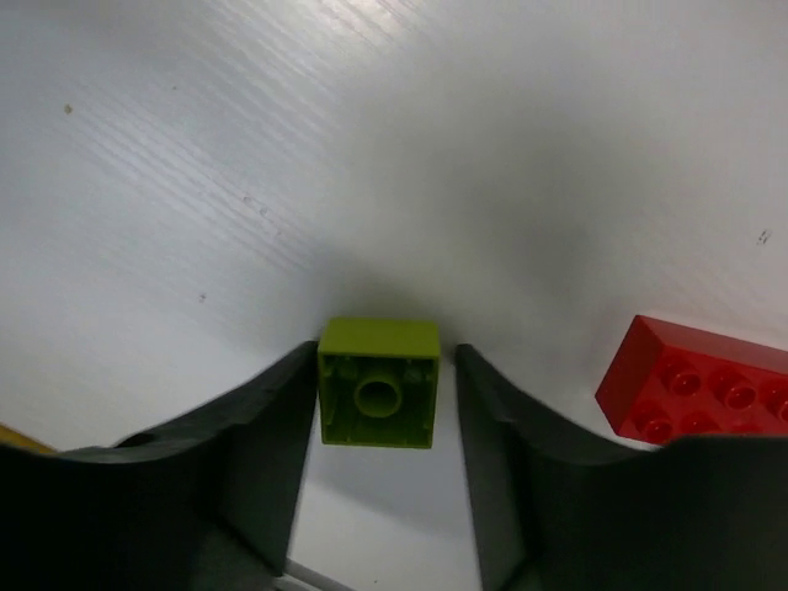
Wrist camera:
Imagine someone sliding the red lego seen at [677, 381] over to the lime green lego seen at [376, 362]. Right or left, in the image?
left
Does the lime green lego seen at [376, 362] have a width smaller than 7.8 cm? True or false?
true
